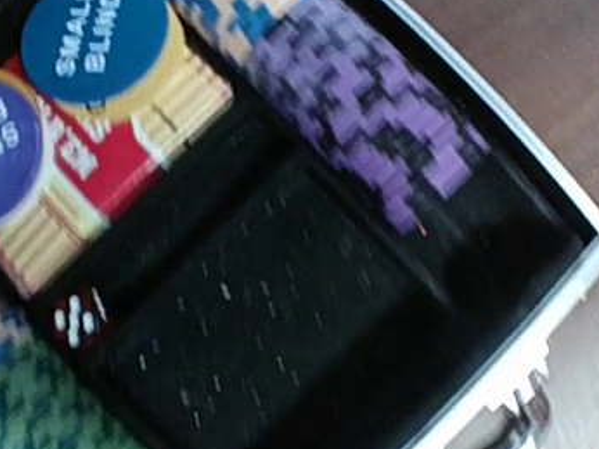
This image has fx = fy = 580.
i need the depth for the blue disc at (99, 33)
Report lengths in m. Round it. 0.17 m
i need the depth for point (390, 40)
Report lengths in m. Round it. 0.18 m
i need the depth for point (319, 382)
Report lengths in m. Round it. 0.19 m
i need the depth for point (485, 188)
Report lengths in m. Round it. 0.18 m
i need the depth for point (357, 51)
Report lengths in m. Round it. 0.16 m
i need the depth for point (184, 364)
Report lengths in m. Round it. 0.19 m
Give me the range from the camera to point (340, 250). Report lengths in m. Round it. 0.19 m
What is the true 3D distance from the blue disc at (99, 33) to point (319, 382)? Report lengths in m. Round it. 0.13 m
